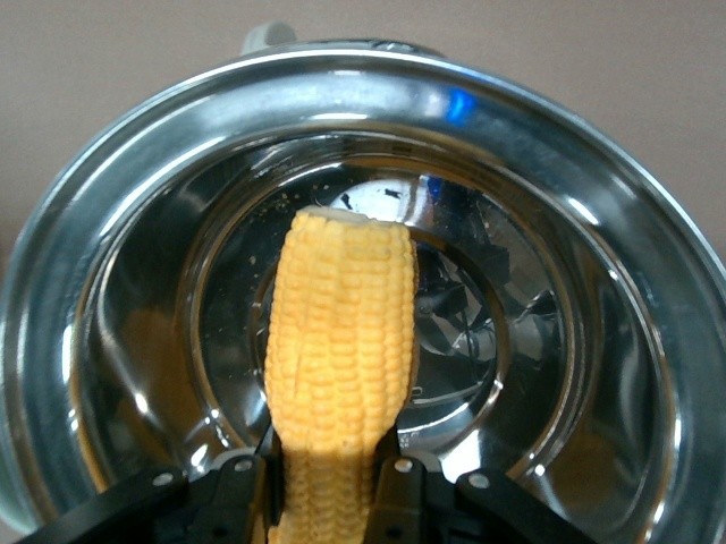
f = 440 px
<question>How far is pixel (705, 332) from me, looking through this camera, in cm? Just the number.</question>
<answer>12</answer>
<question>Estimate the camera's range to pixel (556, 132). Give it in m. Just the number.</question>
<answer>0.12</answer>
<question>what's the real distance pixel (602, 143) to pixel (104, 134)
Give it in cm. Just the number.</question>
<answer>15</answer>
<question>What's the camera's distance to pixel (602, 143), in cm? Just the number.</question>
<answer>11</answer>
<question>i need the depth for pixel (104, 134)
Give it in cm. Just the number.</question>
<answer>14</answer>
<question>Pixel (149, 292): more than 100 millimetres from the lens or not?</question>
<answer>yes</answer>
